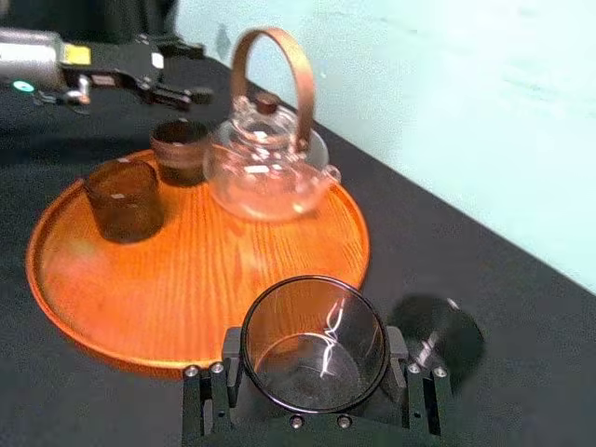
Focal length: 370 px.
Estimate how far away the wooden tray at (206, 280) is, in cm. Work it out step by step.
Real span: about 29.6 cm
Edges: (26, 272), (364, 279)
Span in pixels = sqrt((364 - 26)^2 + (279 - 272)^2) = 338 px
Distance from the camera = focal length * real span / span in pixels = 370 * 29.6 / 338 = 32.4 cm
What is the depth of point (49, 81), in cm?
36.8
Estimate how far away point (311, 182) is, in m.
0.38
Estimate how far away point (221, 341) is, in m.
0.29
